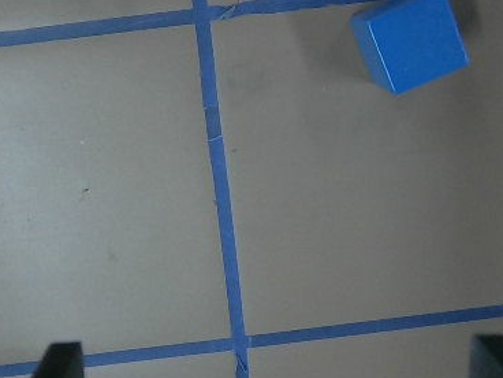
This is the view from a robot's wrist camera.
For a student exercise: find the displacement, in the gripper frame, from the fingertips to the blue block located at (x=409, y=40). Measure in m. No need to be exact.
Answer: Estimate: 0.10m right, 0.08m up and 0.23m forward.
